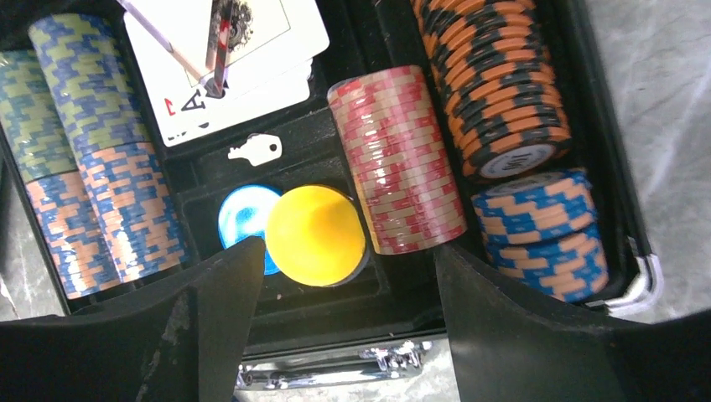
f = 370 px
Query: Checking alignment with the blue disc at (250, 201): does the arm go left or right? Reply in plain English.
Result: From what I can see, left.
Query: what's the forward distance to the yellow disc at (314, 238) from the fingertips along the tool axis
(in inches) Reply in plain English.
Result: Approximately 0.6 inches.
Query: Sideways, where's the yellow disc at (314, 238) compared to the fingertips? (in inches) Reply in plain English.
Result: That's 0.7 inches left.
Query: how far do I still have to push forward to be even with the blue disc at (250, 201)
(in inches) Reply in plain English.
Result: I'd say 1.6 inches.
